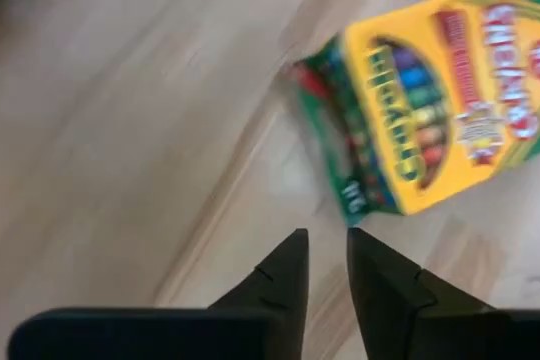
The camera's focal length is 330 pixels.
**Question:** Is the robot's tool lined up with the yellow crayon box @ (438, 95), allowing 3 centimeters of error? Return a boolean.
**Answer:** false

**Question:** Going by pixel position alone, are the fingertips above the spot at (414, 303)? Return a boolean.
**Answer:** true

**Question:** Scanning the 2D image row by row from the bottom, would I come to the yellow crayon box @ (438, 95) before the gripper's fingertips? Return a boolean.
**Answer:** false

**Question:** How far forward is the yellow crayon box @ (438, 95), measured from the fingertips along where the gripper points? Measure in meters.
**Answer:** 0.032 meters

